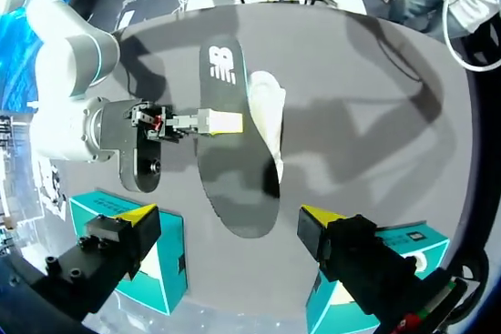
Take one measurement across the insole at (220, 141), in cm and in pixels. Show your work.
Physical span ≈ 7.4 cm
Endpoints: (197, 148), (258, 131)
Span in the image = √((258 - 197)² + (148 - 131)²) = 63 px
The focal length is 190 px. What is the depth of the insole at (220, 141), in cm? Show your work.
Depth = focal length · physical span / span in the image = 190 · 7.4 / 63 = 22.3 cm
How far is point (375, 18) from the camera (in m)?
0.38
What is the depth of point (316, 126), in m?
0.42
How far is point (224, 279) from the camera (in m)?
0.46
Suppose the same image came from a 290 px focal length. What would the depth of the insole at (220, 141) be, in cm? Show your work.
Depth = focal length · physical span / span in the image = 290 · 7.4 / 63 = 34.1 cm
